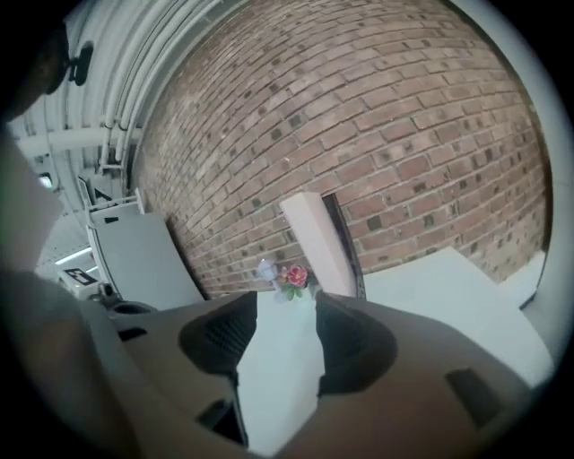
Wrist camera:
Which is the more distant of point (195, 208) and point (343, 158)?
point (195, 208)
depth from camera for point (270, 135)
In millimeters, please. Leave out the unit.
426
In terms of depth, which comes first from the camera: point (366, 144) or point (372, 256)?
point (366, 144)
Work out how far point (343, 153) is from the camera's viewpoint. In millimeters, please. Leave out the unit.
360
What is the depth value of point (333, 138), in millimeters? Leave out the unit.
358
